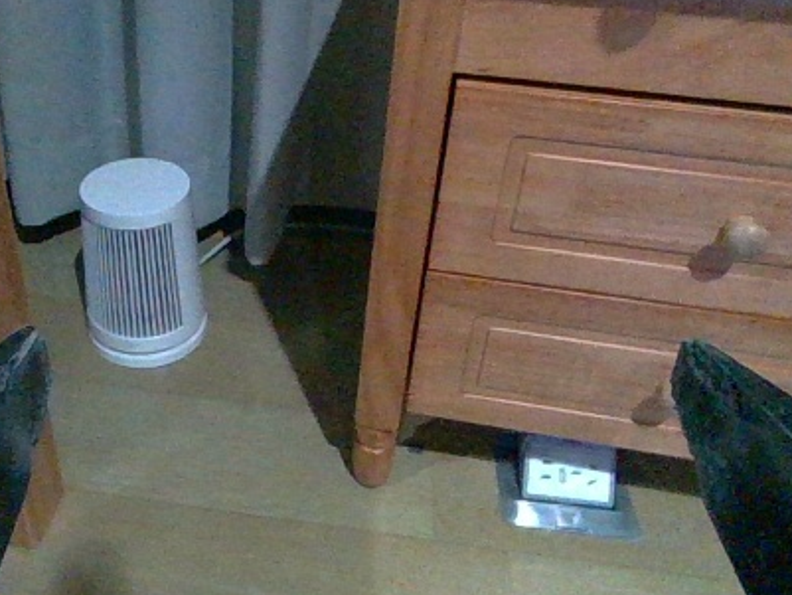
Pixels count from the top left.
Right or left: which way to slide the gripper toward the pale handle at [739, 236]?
right

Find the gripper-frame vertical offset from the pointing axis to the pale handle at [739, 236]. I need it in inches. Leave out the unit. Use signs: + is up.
-7.2

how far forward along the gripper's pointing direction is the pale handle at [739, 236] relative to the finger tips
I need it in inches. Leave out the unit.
12.3

